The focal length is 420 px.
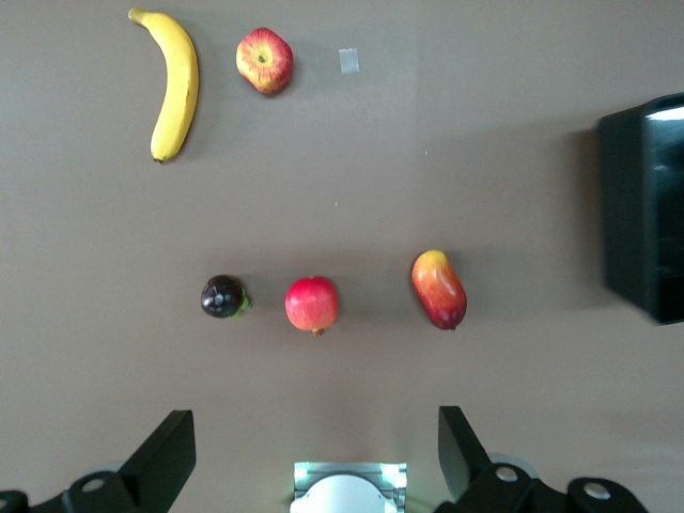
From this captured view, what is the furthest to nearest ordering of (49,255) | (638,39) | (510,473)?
(49,255), (638,39), (510,473)

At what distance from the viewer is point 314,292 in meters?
0.577

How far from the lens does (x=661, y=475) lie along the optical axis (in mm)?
720

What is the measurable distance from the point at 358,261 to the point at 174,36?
383 mm

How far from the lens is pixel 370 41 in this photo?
1.786 ft

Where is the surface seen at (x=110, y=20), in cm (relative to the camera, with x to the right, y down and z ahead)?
(-30.9, -31.6, 54.0)

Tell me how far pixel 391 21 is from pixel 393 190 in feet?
0.721

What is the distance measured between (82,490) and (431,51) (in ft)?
1.922

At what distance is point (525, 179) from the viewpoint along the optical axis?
1.931 feet

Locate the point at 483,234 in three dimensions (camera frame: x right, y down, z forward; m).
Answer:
(0.204, -0.039, 0.610)

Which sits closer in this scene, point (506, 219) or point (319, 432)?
point (506, 219)

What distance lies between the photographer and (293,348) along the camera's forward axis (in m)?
0.659

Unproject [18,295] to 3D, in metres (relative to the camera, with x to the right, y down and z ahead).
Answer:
(-0.507, 0.053, 0.637)

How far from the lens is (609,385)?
674 mm

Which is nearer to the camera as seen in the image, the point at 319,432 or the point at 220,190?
the point at 220,190

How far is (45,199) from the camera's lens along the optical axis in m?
0.599

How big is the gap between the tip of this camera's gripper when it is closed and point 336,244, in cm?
45.9

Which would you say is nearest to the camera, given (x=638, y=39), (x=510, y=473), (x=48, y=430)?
(x=510, y=473)

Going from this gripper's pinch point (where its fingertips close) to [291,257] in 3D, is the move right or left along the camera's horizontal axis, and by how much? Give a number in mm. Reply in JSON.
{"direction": "left", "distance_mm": 70}

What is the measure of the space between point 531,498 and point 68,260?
2.307 ft

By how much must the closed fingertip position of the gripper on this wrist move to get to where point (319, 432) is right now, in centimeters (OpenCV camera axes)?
(-3.4, 22.8, 53.5)

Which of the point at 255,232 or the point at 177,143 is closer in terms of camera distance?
the point at 177,143

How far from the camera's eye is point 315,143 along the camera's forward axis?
57.9 centimetres

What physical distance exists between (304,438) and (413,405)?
0.194m

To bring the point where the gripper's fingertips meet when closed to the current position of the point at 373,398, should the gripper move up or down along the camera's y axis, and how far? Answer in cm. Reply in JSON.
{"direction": "down", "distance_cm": 16.3}

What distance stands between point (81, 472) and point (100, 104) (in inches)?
24.56

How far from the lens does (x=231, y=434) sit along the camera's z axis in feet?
2.301
